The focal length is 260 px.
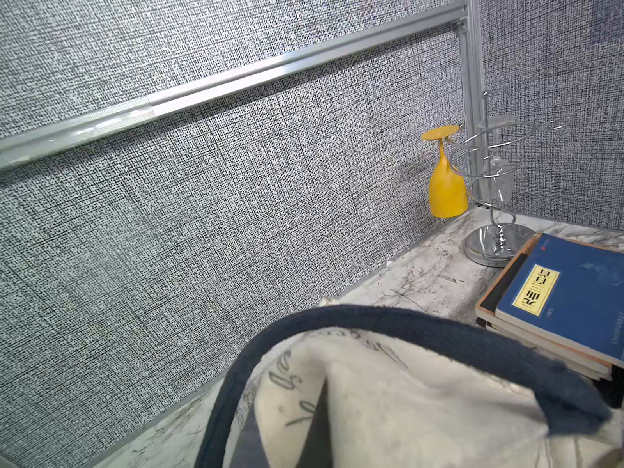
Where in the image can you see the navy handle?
(396, 320)

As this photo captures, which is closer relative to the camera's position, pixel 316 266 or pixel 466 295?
pixel 466 295

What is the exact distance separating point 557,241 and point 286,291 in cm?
51.8

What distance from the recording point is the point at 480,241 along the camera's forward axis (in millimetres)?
577

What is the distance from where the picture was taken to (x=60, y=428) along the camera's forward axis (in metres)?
0.48

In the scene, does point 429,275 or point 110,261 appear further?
point 429,275

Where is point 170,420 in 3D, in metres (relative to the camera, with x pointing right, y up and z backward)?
(-0.257, -0.320, -0.494)

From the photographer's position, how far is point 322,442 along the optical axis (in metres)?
0.07

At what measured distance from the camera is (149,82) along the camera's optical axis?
0.43 meters

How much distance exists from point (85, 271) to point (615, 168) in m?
1.00

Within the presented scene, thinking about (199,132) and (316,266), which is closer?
(199,132)

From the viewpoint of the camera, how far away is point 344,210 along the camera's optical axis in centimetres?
63.4

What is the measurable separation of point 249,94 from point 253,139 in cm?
7.2

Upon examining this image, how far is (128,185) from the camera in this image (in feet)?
1.49

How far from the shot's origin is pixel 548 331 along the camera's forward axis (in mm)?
289

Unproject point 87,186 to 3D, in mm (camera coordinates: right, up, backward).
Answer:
(-345, 68, -433)

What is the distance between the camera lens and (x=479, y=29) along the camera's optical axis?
24.55 inches

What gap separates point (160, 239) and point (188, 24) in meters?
0.34
